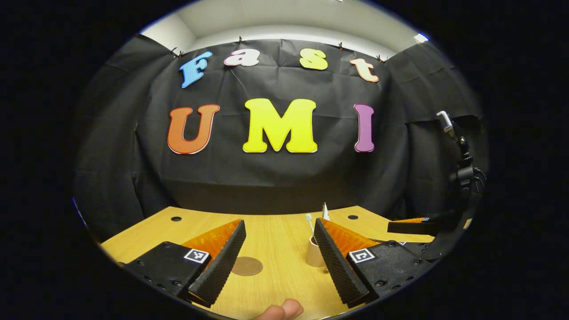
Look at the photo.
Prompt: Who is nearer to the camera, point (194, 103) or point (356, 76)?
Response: point (194, 103)

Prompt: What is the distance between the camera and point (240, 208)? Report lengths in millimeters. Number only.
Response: 596

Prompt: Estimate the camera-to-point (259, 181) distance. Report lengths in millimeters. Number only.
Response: 601

